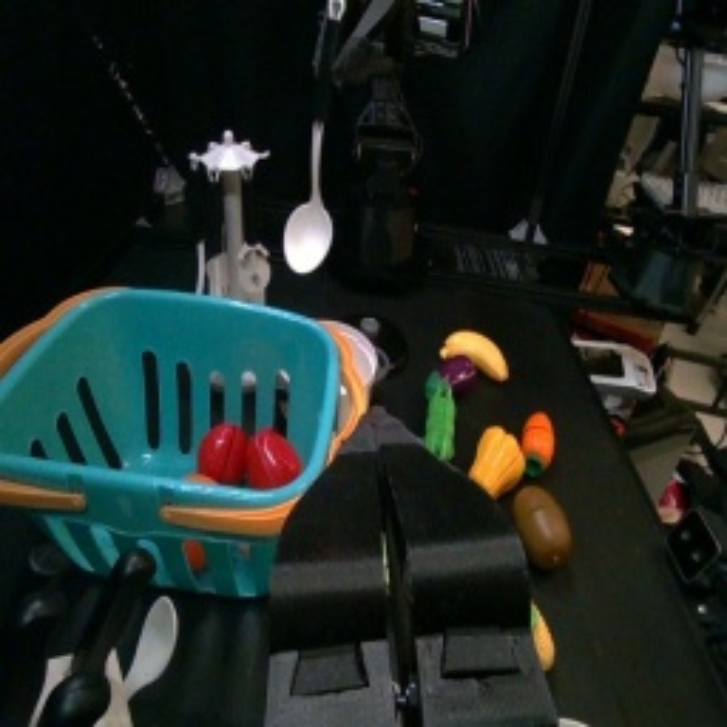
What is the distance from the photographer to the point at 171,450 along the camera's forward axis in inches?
18.39
